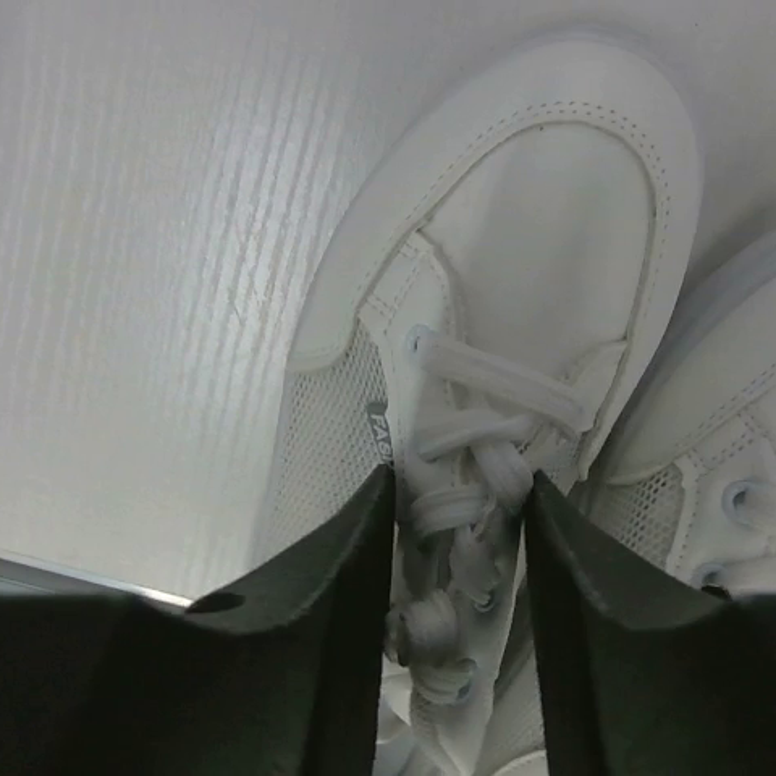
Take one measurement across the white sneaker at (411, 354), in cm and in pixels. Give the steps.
Physical size ≈ 7.7 cm
Endpoints: (305, 308), (606, 439)
Size in the image = √((606 - 305)² + (439 - 308)²) = 328 px
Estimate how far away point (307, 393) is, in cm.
15.2
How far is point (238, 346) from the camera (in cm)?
19.0
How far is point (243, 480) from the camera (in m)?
0.203
